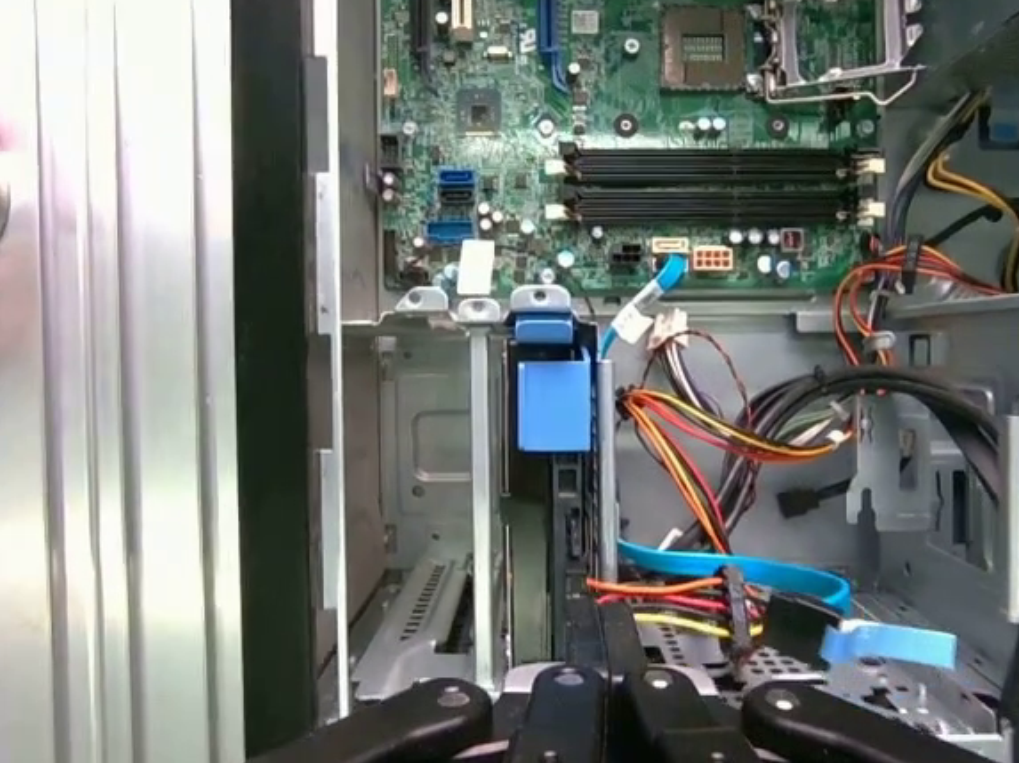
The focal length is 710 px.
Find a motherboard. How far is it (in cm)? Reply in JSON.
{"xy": [580, 120], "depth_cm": 34.5}
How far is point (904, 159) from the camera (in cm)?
35.6
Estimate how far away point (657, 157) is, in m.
0.341
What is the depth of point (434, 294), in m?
0.204
